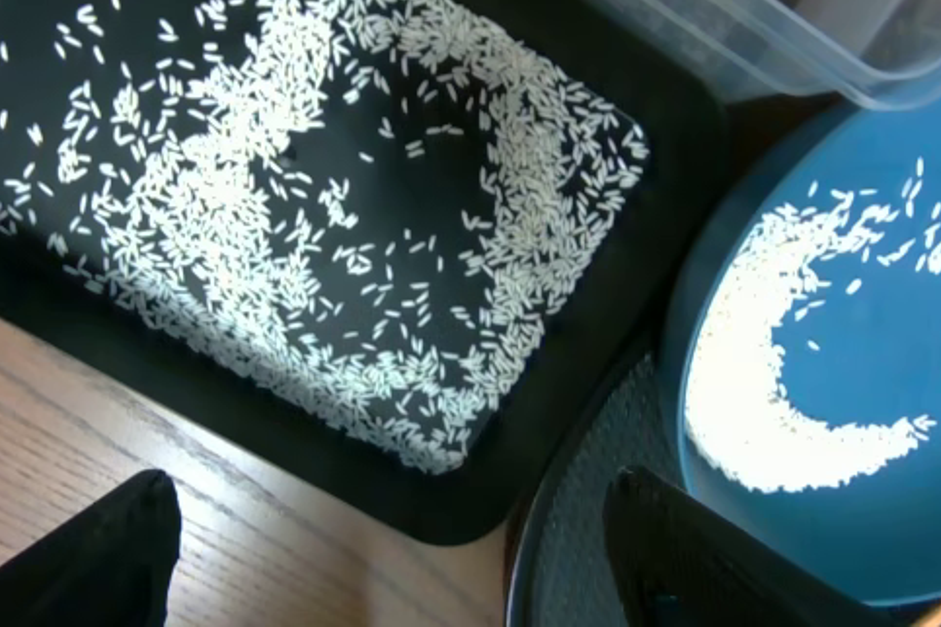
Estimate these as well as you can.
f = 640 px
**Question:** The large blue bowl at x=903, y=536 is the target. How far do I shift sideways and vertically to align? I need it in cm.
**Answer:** right by 21.8 centimeters / down by 14.6 centimeters

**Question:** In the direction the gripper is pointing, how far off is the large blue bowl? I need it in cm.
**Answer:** approx. 12.2 centimeters

